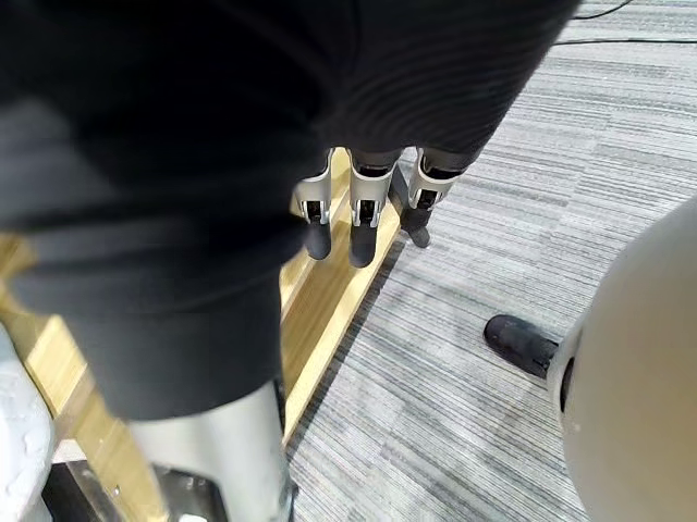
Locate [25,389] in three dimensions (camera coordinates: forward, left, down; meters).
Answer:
(0.252, 0.243, 0.089)

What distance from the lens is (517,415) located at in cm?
48.4

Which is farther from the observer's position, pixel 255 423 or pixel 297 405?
pixel 297 405

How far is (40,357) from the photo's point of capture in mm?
273

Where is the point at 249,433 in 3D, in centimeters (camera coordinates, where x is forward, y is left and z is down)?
(6.2, 1.7, 3.0)

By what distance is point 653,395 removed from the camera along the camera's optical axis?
13.0 centimetres

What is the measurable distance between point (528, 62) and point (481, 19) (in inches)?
0.70

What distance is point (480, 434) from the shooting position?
498 mm

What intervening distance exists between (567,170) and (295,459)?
0.701 m

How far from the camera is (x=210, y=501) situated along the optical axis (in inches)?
2.37

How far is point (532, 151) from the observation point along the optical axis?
1.919ft

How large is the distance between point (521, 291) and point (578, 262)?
0.093m

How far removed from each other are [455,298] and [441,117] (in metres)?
0.536

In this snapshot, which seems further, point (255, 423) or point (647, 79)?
point (647, 79)

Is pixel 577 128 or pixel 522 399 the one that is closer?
pixel 522 399

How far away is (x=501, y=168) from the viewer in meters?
0.601

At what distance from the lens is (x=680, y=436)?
119 millimetres
